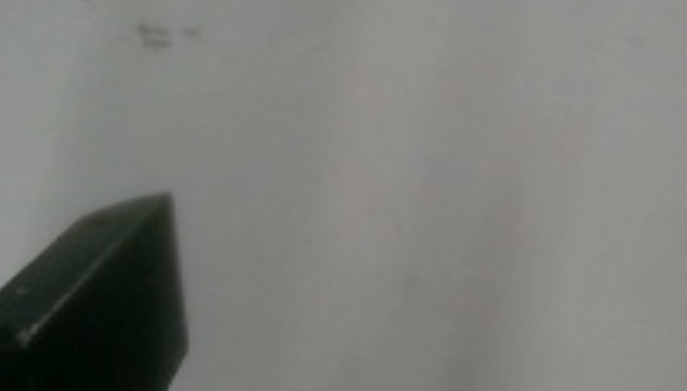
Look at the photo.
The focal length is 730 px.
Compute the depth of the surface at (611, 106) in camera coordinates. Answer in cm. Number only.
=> 18.5
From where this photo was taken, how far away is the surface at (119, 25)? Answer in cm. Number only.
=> 19.3
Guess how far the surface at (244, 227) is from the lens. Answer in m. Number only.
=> 0.186
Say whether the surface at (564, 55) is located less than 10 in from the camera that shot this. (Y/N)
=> Y
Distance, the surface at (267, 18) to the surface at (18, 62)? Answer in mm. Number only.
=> 65
